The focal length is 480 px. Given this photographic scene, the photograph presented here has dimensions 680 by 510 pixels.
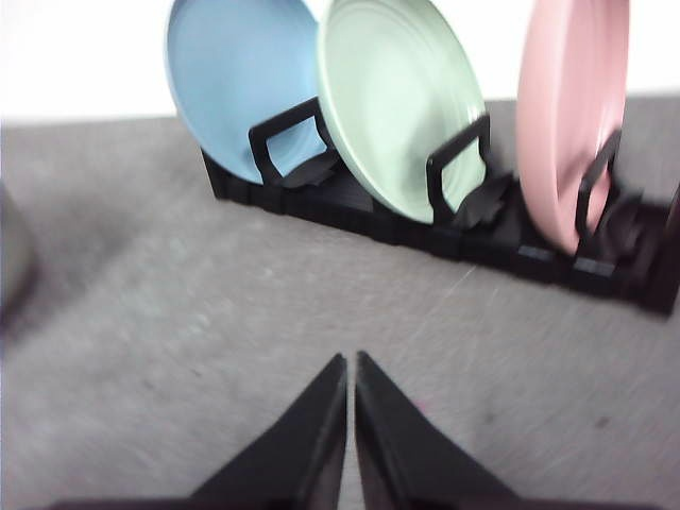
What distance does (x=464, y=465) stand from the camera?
2.92 inches

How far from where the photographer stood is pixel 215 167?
1.543 ft

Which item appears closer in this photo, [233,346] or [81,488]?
[81,488]

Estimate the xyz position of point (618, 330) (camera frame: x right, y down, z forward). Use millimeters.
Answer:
(160, 46, 286)

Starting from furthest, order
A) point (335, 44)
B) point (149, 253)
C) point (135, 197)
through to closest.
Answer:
point (135, 197) > point (149, 253) > point (335, 44)

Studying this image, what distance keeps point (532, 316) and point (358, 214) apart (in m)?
0.159

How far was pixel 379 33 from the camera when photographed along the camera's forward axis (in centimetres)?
38.8

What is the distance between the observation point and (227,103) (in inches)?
17.71

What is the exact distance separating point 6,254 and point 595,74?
17.53 inches

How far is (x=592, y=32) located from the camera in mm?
343

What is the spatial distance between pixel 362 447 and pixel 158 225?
1.334 feet

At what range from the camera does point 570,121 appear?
354 millimetres

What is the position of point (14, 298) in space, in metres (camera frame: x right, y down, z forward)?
(-0.264, 0.035, 0.380)

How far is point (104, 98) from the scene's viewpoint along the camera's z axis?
2.574 ft

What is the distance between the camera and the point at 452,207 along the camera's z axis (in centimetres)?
36.9

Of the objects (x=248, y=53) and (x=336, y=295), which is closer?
(x=336, y=295)

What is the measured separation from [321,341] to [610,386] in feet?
0.536

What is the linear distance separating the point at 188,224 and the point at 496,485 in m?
0.426

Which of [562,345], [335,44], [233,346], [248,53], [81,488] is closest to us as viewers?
[81,488]

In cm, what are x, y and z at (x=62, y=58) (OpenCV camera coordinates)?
(-45.3, -30.7, 76.0)

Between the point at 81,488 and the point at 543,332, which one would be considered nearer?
the point at 81,488

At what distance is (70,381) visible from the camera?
295mm

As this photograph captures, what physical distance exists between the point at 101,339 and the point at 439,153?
266 mm
